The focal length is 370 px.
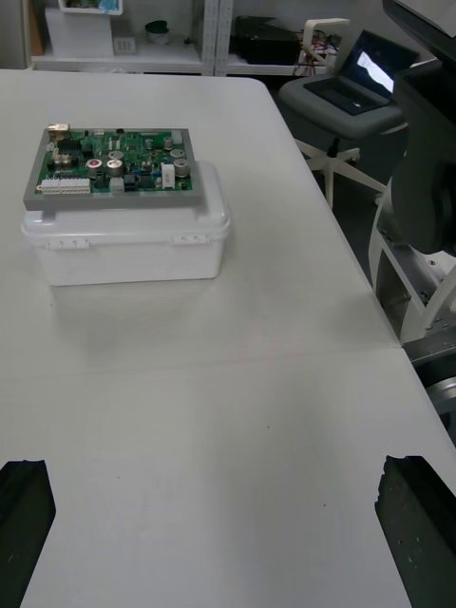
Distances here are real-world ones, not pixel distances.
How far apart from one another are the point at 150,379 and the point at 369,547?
279 millimetres

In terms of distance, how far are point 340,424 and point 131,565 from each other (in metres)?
0.254

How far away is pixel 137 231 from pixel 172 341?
0.143 meters

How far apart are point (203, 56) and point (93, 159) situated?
275.8 centimetres

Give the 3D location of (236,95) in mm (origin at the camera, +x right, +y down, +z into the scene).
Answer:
(30, -560, 999)

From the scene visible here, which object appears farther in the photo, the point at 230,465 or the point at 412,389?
the point at 412,389

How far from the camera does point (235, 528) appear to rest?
0.348 metres

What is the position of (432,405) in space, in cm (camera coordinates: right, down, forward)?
(25.3, 12.5, 45.0)

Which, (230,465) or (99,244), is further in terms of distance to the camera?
(99,244)

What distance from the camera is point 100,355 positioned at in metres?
0.452

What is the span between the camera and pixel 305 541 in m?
0.345

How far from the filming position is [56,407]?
0.409 meters

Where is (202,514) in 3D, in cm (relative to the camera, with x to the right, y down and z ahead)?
(-2.1, 20.2, 35.3)

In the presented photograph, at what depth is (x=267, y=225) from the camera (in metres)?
0.647

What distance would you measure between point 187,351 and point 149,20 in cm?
322.2

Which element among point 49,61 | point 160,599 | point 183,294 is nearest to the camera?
point 160,599

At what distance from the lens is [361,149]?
242.1 cm

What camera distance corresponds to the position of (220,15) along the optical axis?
2512 millimetres

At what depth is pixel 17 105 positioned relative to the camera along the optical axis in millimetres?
843

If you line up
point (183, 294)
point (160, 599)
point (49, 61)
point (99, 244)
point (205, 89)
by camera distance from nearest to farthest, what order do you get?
point (160, 599) → point (99, 244) → point (183, 294) → point (205, 89) → point (49, 61)

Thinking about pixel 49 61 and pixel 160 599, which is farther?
pixel 49 61

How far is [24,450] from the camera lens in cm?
37.6

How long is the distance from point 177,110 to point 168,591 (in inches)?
36.49
